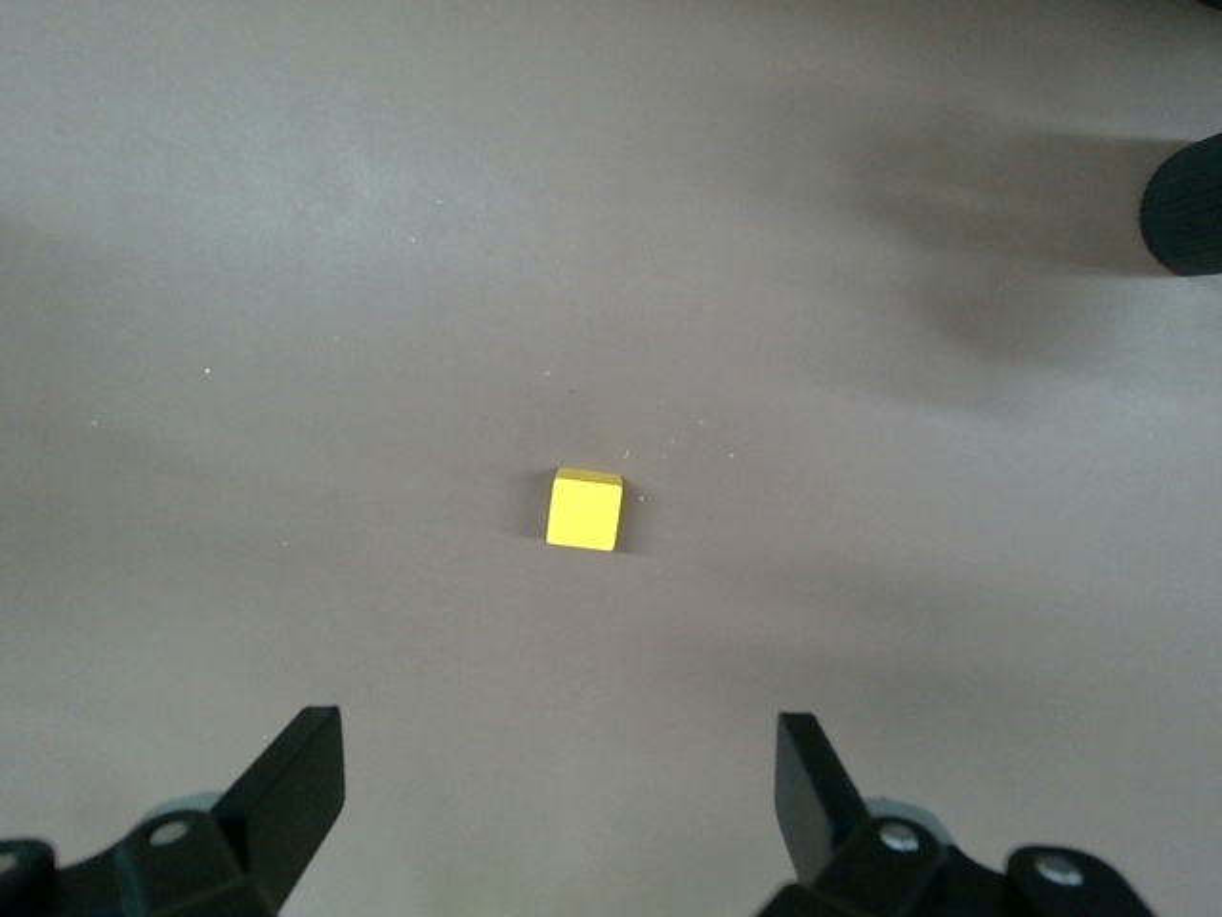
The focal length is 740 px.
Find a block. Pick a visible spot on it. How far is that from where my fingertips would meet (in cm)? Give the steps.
Where the fingertips would meet: at (567, 730), depth ~ 16.4 cm
Block: at (583, 520), depth ~ 53.6 cm
Ahead = object depth - fingertip depth = 53.6 - 16.4 = 37.2 cm
Right of the fingertips ~ -1.3 cm
Down from the fingertips ~ -1.7 cm
Straight-line distance = sqrt(ahead**2 + right**2 + down**2) = sqrt(37.2**2 + (-1.3)**2 + (-1.7)**2) = 37.3 cm
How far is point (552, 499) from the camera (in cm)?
53.4
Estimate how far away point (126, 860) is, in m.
0.099
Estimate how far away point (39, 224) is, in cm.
55.5
